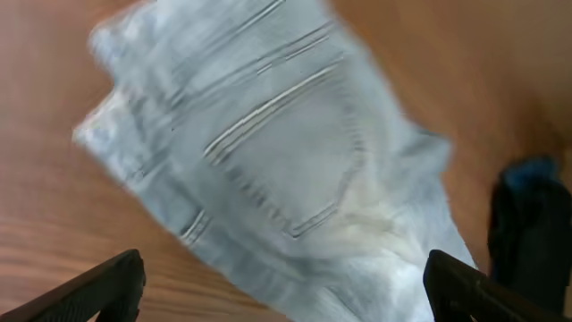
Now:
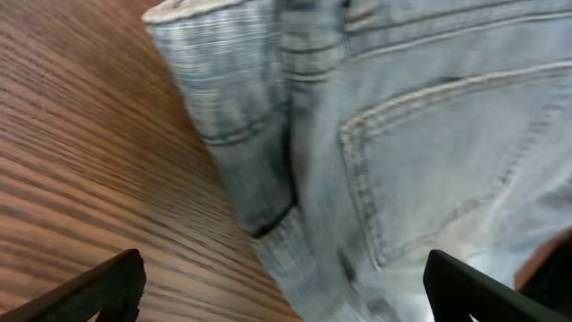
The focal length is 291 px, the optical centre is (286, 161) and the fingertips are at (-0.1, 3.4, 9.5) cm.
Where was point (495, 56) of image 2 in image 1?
[283, 78]
